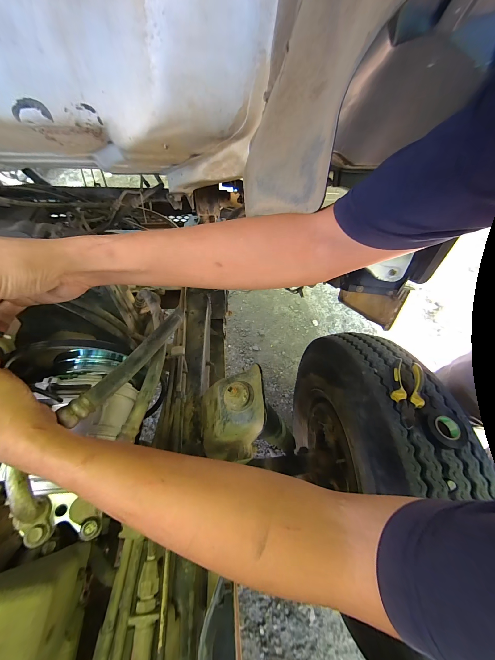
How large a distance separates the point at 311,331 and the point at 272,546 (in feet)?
4.453

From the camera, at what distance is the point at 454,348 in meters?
1.383

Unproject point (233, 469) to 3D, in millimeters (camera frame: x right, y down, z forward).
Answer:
(-12, 126, 218)

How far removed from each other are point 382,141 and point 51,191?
0.961 metres

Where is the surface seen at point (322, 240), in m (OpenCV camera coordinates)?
(0.082, -0.098, 0.264)

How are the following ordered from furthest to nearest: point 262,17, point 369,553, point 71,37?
point 71,37 > point 262,17 > point 369,553

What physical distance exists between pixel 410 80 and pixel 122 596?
2.748 feet

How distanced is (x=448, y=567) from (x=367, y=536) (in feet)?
0.151

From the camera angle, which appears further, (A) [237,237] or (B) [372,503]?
(A) [237,237]

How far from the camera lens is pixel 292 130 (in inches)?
10.54

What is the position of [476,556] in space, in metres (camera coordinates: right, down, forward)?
(0.126, 0.125, 0.133)

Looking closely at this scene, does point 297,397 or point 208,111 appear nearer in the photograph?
point 208,111

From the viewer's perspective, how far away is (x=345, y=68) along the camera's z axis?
0.651 feet

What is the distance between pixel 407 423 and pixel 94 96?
0.783 metres

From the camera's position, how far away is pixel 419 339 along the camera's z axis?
57.87 inches

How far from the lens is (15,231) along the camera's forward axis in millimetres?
350

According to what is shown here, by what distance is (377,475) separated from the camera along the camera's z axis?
0.445 metres

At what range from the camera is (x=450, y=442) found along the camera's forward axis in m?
0.398

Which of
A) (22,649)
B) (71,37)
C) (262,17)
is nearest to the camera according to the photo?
(22,649)

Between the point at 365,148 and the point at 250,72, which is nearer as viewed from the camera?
the point at 250,72

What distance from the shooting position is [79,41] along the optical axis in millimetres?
368

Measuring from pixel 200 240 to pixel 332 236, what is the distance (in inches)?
5.56

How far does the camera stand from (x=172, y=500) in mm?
187
